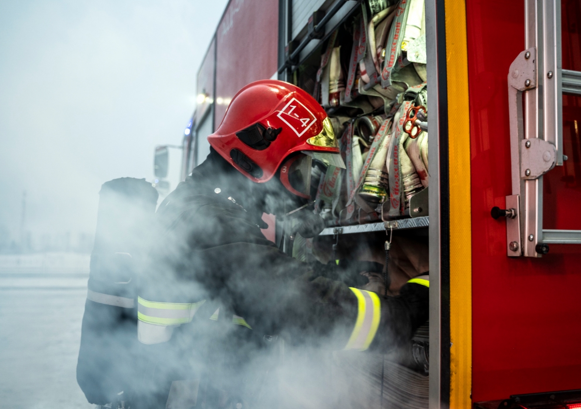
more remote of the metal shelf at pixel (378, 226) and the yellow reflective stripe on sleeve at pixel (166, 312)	The metal shelf.
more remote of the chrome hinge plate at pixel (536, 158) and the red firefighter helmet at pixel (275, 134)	The red firefighter helmet.
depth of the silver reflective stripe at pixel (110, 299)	1.26 meters.
